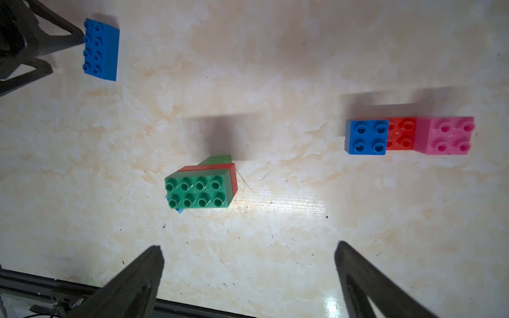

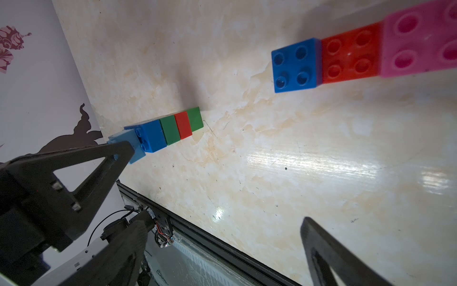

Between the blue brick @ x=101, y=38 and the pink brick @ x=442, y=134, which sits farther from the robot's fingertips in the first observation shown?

the blue brick

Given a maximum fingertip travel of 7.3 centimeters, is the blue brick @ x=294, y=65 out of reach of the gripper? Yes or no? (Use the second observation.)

yes

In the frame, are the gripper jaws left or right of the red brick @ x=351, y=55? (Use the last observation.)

left

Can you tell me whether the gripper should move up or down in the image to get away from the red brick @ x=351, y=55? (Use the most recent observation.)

down

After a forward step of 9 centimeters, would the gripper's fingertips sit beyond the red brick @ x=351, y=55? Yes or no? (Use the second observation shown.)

yes

